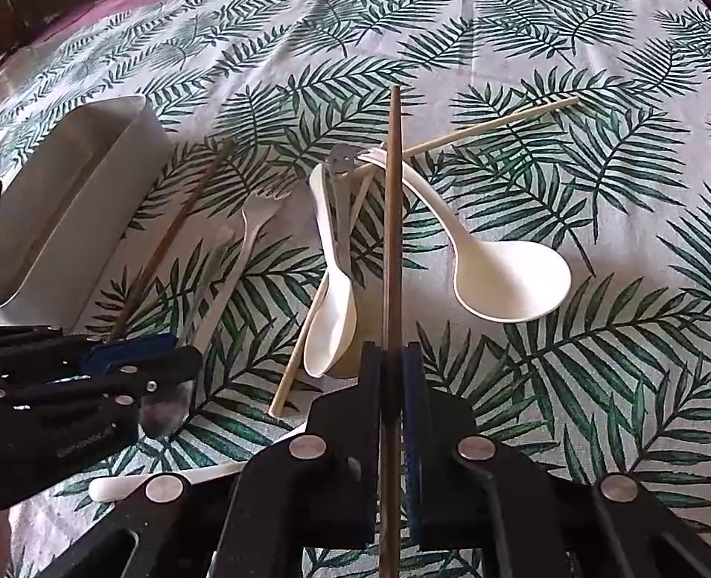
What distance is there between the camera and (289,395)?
0.223m

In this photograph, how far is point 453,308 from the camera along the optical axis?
0.755ft

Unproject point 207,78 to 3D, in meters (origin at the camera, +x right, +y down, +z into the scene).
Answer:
(-0.156, -0.212, 0.419)

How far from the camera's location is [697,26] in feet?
1.107

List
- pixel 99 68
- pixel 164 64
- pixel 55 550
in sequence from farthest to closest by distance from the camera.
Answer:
pixel 99 68 → pixel 164 64 → pixel 55 550

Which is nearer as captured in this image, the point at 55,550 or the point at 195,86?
the point at 55,550

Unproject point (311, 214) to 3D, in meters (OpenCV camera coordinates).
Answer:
(-0.028, -0.047, 0.285)

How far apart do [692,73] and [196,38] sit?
22.28 inches

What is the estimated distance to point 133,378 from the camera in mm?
174

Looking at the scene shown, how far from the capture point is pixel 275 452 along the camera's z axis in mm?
82

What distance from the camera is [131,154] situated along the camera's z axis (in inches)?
12.12

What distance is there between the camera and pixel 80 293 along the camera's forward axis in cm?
27.8

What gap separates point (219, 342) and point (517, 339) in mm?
158

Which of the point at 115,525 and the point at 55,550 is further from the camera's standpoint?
the point at 55,550

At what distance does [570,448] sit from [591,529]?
0.131m

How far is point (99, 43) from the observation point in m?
0.612

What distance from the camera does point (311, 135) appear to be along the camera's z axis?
329 millimetres

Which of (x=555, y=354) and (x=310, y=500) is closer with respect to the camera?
(x=310, y=500)

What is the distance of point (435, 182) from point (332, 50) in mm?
215

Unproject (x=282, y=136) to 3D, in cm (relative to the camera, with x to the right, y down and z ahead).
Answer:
(-5.7, -11.6, 33.6)

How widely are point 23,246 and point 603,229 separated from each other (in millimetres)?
447

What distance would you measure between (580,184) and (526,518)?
245 mm

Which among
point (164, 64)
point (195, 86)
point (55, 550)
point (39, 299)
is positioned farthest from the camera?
point (164, 64)
